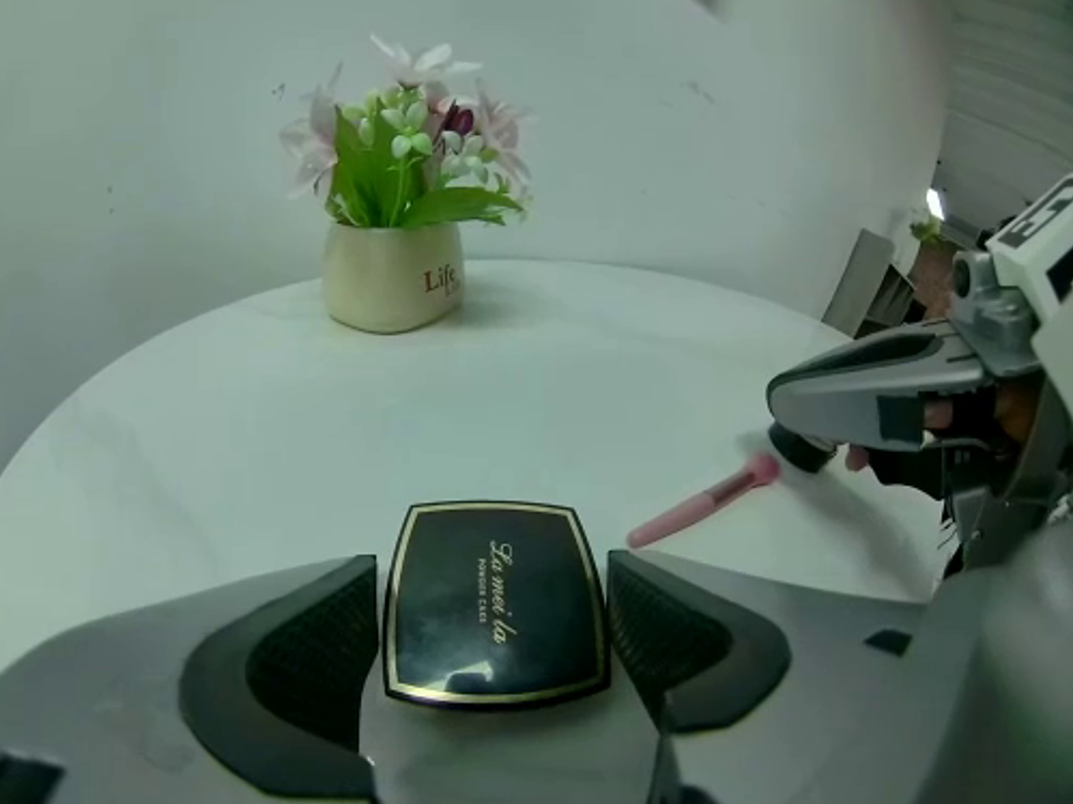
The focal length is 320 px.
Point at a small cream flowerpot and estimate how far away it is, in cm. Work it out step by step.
Pixel: (390, 280)
Endpoints: (392, 228), (392, 332)
Size in the image = 332 - 228 = 104 px
Actual size ≈ 7.5 cm
Distance from the camera = focal length * actual size / size in the image = 320 * 7.5 / 104 = 23.1 cm
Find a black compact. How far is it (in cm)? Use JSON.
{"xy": [495, 620], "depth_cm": 9.0}
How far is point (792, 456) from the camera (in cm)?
17.0
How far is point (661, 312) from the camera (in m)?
0.346
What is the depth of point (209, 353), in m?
0.204
